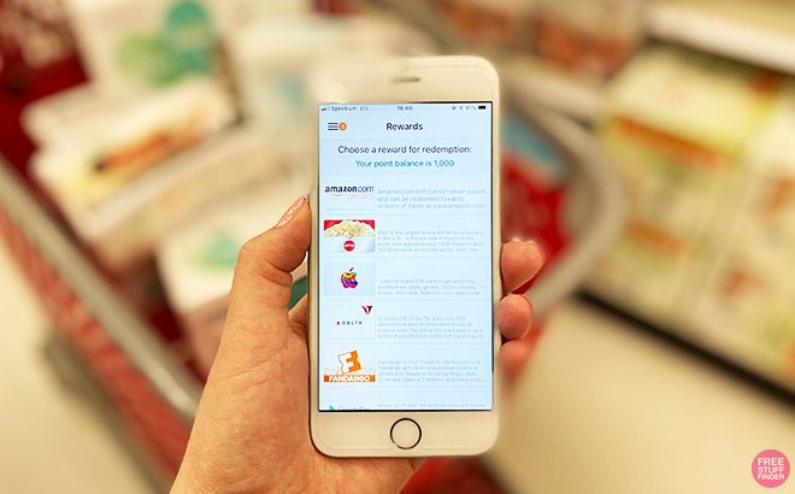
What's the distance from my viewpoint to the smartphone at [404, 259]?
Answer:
36.8 centimetres.
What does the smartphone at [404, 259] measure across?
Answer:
6.5 centimetres.
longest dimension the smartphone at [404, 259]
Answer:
13.7 centimetres.
